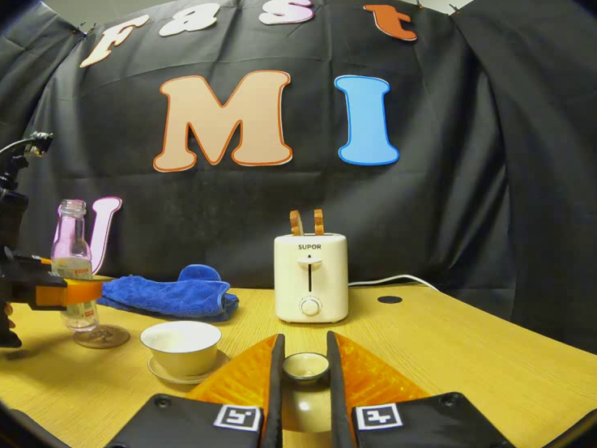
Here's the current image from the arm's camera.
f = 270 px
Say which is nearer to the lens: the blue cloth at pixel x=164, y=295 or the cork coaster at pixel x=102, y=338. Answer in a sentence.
Measured from the camera, the closer of the blue cloth at pixel x=164, y=295 and the cork coaster at pixel x=102, y=338 is the cork coaster.
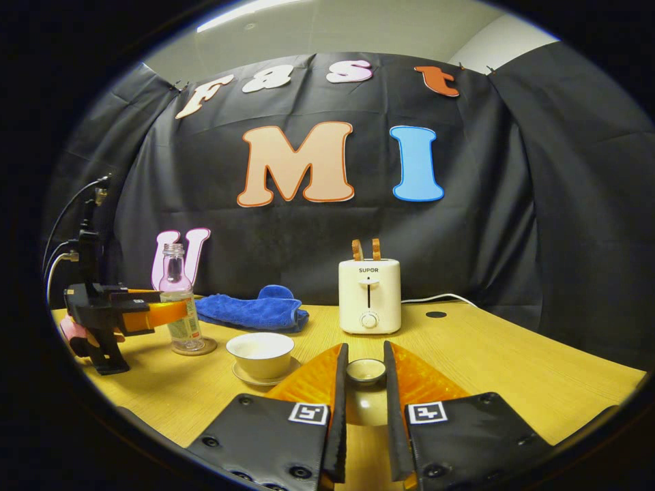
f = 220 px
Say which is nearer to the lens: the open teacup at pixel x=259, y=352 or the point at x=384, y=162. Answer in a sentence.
Measured from the camera, the closer of the open teacup at pixel x=259, y=352 and the point at x=384, y=162 is the open teacup at pixel x=259, y=352.
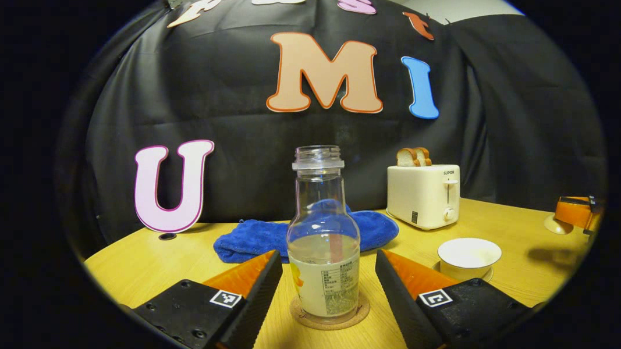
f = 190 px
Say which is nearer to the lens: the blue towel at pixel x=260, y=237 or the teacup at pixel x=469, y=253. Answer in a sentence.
Measured from the camera, the closer of the blue towel at pixel x=260, y=237 and the teacup at pixel x=469, y=253 is the teacup.
